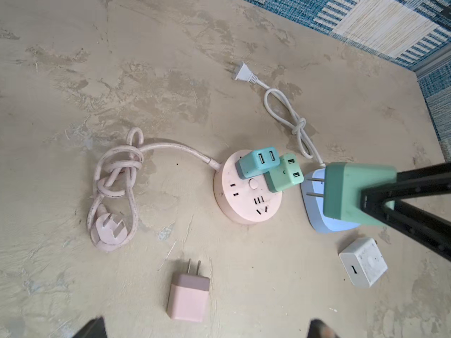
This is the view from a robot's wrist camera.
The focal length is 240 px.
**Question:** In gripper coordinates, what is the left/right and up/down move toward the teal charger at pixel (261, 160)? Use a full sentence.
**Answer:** To line the gripper up with the teal charger at pixel (261, 160) in its own frame, it should move 7.3 cm right and 3.8 cm down.

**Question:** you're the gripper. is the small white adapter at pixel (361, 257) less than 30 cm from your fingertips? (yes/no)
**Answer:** No.

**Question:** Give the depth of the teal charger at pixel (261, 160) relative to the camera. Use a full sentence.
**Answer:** Looking through the camera, the teal charger at pixel (261, 160) is about 30.5 cm away.

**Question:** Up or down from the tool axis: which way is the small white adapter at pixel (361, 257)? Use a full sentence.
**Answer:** To aim directly at the small white adapter at pixel (361, 257), the end effector must shift, in its own frame, down.

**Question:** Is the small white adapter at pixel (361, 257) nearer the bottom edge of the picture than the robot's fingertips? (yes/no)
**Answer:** No.

